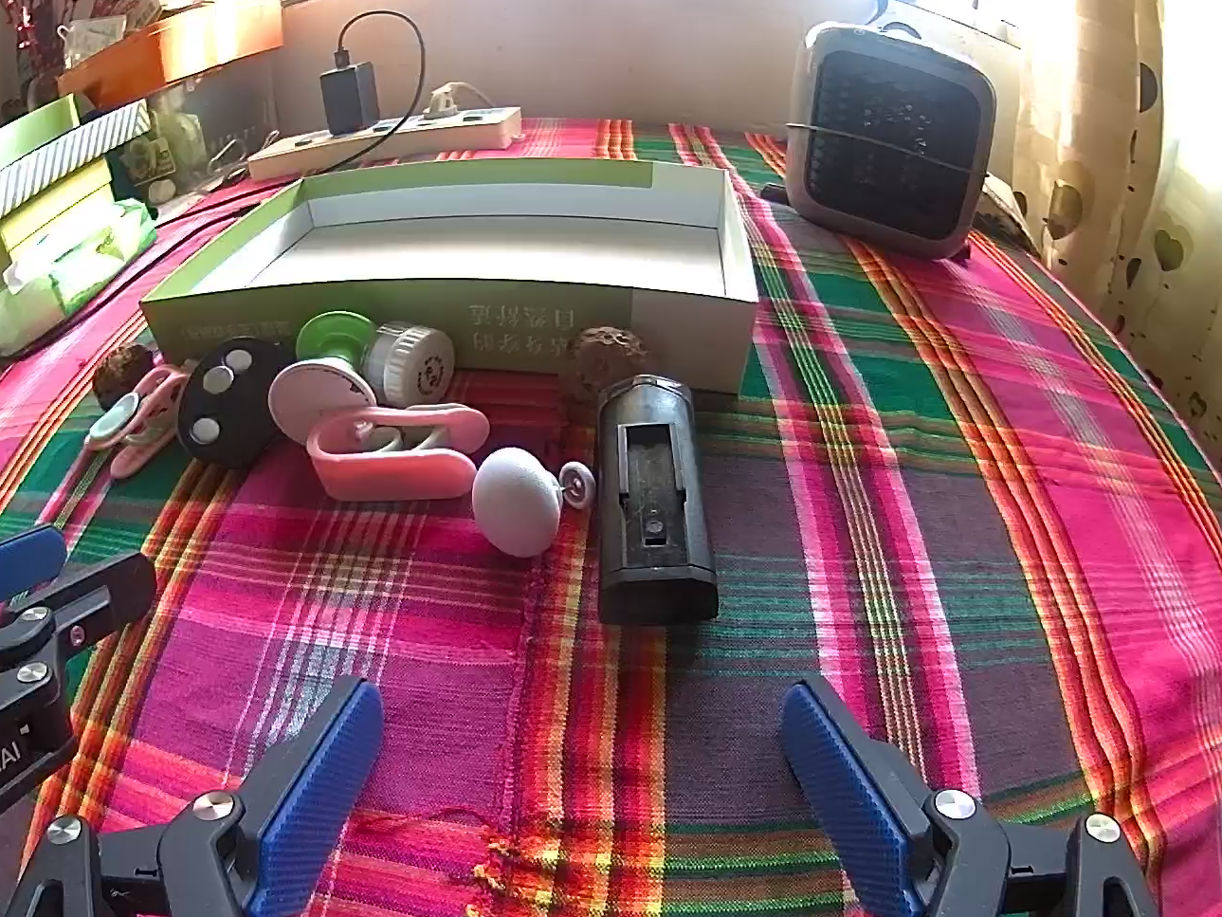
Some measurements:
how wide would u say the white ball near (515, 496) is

About 2.4 centimeters

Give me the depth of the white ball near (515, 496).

About 13.0 centimeters

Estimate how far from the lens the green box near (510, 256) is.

About 24.5 centimeters

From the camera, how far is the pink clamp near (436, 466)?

About 14.4 centimeters

